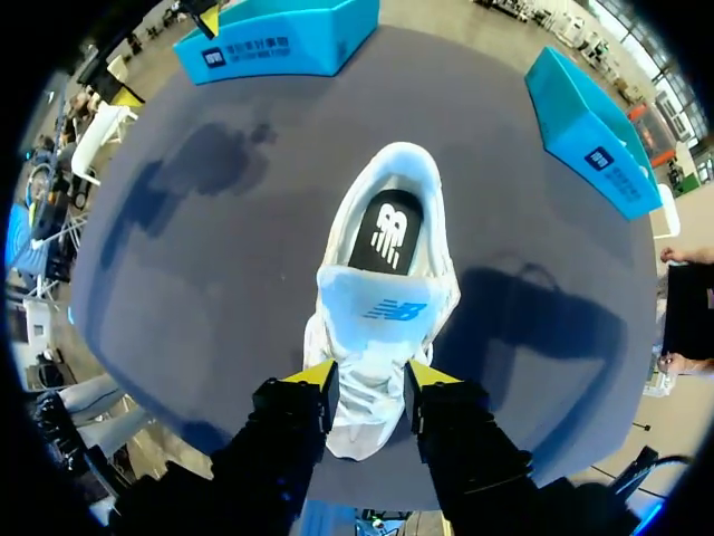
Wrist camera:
Out of the black insole located at (387,231) and the spot at pixel (377,123), which one is the farther away?
Answer:
spot at pixel (377,123)
For my depth test, please say which of the spot at pixel (443,265) and the spot at pixel (187,371) is the farther object.
Answer:
spot at pixel (187,371)
how far away is the spot at pixel (280,324) from the camera in this shot
(in m) Leave out the unit.
Answer:
0.240
How far apart, point to point, are the spot at pixel (187,371) and the black insole located at (387,231) (m)? Leave out the unit.
Answer:
0.308
What's the straight distance from the spot at pixel (443,265) over to the spot at pixel (533,131) (m)? Leave out the unit.
Answer:
0.406
